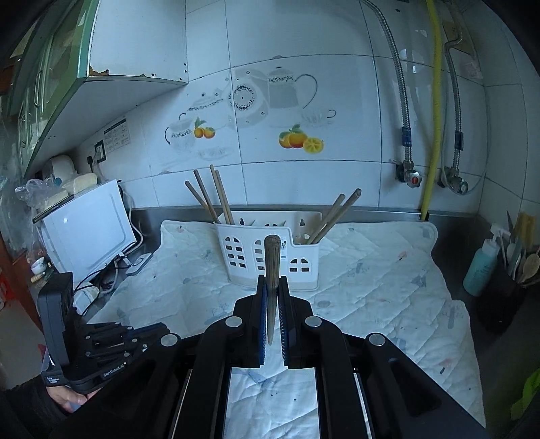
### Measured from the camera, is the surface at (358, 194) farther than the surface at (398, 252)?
Nope

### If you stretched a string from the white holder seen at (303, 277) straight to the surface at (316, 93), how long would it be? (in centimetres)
38.1 centimetres

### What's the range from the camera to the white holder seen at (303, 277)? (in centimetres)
38.0 centimetres

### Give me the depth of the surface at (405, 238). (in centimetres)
42.0 centimetres

